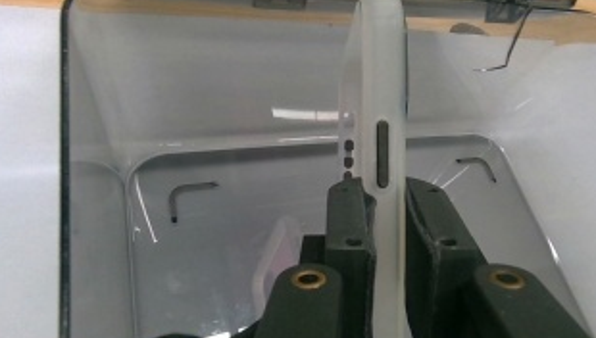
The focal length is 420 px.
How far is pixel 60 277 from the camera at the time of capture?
82mm

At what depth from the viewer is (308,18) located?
0.16 meters

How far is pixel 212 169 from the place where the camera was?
0.692ft

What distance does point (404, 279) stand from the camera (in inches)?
3.47

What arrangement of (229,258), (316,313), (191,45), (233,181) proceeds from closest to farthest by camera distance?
1. (316,313)
2. (191,45)
3. (229,258)
4. (233,181)

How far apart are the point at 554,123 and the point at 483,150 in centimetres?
4.6

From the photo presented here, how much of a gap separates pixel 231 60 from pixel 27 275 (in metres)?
0.12

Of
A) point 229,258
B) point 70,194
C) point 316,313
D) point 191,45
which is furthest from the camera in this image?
point 229,258

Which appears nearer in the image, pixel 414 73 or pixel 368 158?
pixel 368 158

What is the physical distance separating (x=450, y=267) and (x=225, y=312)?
127mm

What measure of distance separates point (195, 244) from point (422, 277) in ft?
0.43

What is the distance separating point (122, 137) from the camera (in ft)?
0.66

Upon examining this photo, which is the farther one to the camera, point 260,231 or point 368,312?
point 260,231

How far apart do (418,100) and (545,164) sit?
8.5 centimetres

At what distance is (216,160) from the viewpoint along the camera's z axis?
214 mm

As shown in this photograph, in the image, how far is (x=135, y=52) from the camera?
158 mm

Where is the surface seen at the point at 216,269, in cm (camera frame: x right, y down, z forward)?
(-3.5, 4.5, 18.6)

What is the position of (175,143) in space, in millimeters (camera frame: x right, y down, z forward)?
(-59, -12, 214)

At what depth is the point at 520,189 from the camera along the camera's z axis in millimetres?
249

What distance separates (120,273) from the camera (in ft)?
0.55

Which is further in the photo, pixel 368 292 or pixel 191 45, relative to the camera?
pixel 191 45

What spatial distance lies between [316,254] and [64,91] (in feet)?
0.23

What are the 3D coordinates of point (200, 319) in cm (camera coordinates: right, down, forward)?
(-4.0, 6.2, 17.4)
